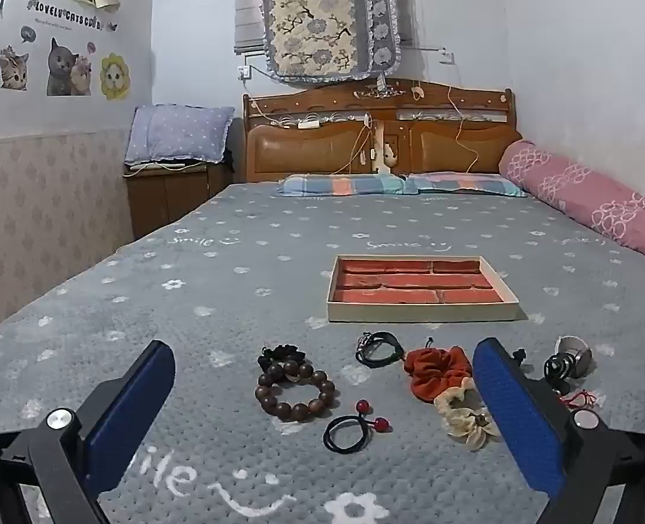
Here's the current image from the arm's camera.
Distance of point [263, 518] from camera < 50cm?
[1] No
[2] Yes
[2]
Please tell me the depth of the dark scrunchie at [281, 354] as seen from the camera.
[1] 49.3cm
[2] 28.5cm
[1]
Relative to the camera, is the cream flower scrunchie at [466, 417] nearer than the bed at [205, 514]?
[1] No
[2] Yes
[1]
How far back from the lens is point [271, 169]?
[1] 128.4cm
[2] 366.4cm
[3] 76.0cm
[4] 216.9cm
[4]
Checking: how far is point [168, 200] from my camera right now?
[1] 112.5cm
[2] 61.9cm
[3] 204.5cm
[3]
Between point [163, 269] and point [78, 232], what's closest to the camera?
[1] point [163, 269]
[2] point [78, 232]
[1]
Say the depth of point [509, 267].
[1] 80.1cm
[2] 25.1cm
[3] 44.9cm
[1]
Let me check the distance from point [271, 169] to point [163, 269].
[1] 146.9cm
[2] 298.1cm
[1]
